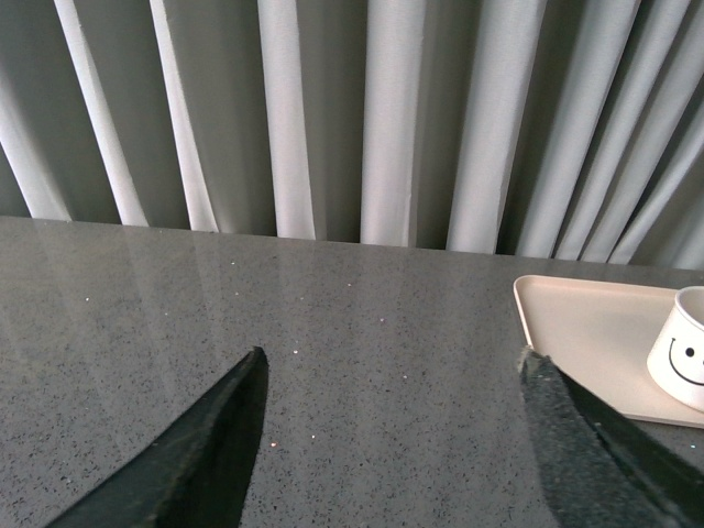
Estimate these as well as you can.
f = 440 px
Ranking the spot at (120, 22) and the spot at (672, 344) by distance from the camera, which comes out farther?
The spot at (120, 22)

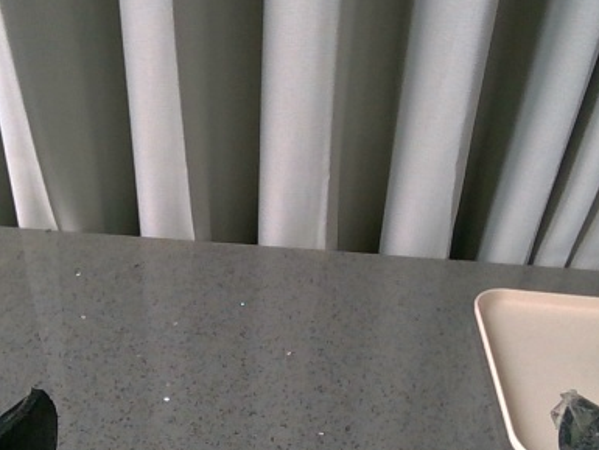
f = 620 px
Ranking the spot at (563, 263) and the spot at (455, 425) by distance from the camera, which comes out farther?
The spot at (563, 263)

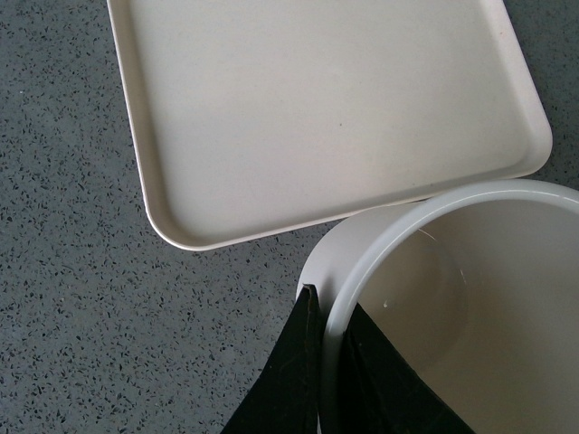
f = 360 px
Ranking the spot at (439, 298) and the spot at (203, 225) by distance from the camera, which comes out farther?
The spot at (203, 225)

